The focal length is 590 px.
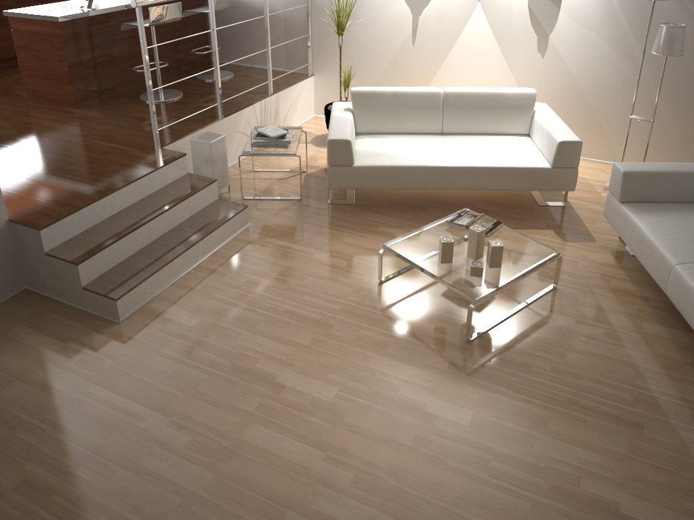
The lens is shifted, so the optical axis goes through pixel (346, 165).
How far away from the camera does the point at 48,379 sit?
281 centimetres

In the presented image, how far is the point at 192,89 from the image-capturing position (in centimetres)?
568

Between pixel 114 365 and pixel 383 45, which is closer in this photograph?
pixel 114 365

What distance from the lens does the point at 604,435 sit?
8.24 feet

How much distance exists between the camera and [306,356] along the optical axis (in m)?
2.95

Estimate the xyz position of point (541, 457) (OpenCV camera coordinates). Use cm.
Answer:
(79, 119, 241)

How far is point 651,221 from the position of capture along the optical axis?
3418 millimetres

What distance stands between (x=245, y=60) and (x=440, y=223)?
3.65 meters

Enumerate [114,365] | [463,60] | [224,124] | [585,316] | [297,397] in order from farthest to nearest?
[463,60], [224,124], [585,316], [114,365], [297,397]

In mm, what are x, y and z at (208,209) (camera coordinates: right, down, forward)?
(-950, 305, 4067)

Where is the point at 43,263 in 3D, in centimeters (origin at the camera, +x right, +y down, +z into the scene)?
(-171, 55, 333)

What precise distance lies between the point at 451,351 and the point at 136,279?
1751 millimetres

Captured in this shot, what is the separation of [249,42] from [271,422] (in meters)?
4.61

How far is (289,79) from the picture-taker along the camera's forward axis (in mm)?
6015

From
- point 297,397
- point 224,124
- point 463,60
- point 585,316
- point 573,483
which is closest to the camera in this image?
point 573,483

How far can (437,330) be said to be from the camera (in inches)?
123

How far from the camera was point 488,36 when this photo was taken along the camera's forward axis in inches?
207

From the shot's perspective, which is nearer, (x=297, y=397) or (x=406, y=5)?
(x=297, y=397)

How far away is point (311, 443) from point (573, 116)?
3787 millimetres

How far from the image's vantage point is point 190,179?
416 centimetres

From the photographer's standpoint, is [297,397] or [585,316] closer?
[297,397]

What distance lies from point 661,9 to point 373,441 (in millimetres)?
3929

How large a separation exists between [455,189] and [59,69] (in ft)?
11.4
